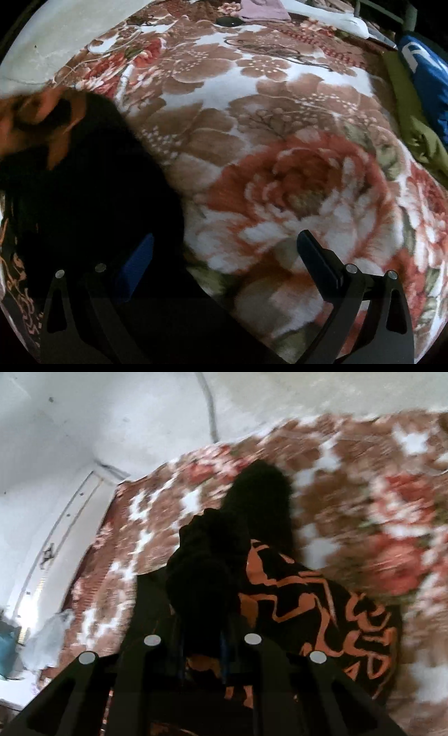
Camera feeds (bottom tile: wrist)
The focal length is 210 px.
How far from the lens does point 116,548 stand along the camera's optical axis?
0.87m

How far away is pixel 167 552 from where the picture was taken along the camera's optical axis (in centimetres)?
69.4

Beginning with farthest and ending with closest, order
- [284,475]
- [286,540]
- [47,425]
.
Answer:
1. [47,425]
2. [284,475]
3. [286,540]

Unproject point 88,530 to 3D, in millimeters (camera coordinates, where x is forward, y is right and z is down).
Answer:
(991, -739, -131)

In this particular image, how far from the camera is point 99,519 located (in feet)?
3.38

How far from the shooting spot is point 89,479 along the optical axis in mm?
1005

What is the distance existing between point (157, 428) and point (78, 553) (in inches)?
30.02

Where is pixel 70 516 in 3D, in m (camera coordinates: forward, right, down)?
(0.934, -0.835, -0.207)

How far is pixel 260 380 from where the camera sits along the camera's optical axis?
447 mm

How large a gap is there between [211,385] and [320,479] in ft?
1.41

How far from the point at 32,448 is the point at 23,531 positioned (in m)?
0.48

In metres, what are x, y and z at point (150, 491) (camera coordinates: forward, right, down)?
(0.904, -0.332, -0.285)

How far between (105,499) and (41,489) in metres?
0.40

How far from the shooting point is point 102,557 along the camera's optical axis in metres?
0.89

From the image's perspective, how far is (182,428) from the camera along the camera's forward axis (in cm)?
70.1

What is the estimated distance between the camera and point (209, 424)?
653 millimetres

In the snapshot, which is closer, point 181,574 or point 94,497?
point 181,574

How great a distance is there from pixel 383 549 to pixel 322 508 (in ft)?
0.59

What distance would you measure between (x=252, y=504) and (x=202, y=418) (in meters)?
0.38

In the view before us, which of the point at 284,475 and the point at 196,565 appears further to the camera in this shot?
the point at 284,475

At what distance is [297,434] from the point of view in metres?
0.54

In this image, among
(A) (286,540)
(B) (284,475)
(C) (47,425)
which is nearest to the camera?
(A) (286,540)

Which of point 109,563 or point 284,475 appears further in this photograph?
point 109,563
